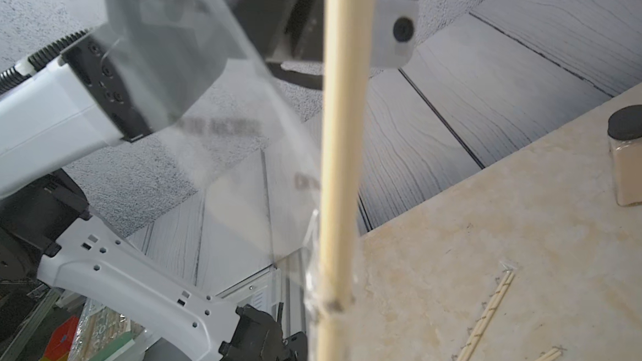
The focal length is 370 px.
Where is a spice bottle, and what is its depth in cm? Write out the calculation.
Location: (634, 122)
Endpoints: (631, 105), (639, 204)
Apparent span = sqrt((639 - 631)**2 + (204 - 105)**2) = 99 px
Physical span ~ 10.7 cm
Depth = focal length * physical span / apparent span = 370 * 10.7 / 99 = 40.0 cm
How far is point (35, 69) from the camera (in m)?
0.25
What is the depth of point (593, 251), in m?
0.43
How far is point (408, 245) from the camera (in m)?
0.59
